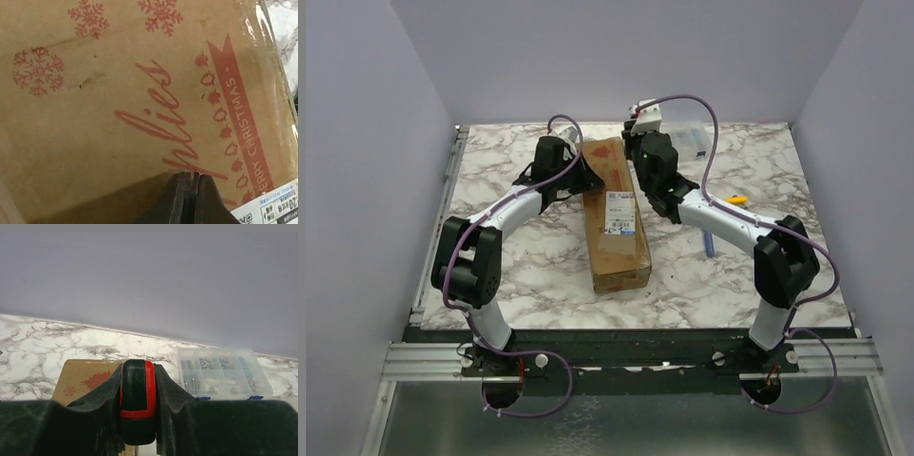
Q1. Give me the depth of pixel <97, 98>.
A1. 136mm.

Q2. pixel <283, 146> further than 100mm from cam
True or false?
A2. True.

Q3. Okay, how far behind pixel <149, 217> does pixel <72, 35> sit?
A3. 36mm.

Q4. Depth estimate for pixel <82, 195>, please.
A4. 132mm.

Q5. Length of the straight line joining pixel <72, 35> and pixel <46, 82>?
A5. 18mm.

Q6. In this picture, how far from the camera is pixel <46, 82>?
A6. 128mm.

